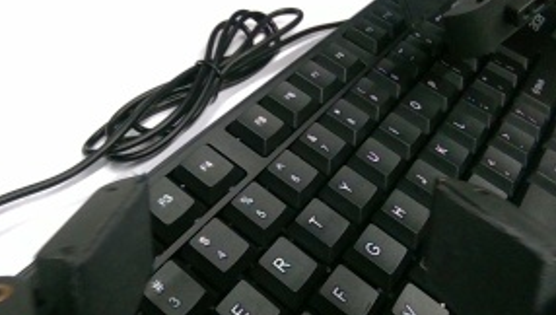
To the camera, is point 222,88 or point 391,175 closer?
point 391,175

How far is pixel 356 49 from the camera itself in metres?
0.198

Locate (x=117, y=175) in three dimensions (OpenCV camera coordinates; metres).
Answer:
(-0.061, 0.007, 0.156)

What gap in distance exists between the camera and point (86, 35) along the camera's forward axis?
203 mm

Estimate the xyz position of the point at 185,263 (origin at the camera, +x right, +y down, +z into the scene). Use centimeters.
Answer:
(-2.7, 3.1, 12.0)

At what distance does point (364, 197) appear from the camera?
14.3 cm

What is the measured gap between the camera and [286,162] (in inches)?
5.74

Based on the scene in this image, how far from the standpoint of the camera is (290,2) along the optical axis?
0.818 feet

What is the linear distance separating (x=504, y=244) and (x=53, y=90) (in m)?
0.176

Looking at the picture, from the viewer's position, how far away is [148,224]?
90mm

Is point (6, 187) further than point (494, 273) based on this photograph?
Yes

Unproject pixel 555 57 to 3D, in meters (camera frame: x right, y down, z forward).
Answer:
(0.140, -0.051, 0.225)

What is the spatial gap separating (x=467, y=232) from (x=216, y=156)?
8.3 centimetres

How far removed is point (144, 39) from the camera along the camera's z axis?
208 mm

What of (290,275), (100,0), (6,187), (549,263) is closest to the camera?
(549,263)

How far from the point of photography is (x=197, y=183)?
13.5cm

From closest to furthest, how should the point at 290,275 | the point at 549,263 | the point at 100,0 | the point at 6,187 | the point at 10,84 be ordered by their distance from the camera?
the point at 549,263 → the point at 290,275 → the point at 6,187 → the point at 10,84 → the point at 100,0

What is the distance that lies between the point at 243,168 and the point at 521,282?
3.67 inches

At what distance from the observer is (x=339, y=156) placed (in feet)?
0.505

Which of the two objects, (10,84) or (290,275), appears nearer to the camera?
(290,275)

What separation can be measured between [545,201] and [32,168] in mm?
190

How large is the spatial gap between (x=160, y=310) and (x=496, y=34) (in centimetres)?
14.5

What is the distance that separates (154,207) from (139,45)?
11.0cm
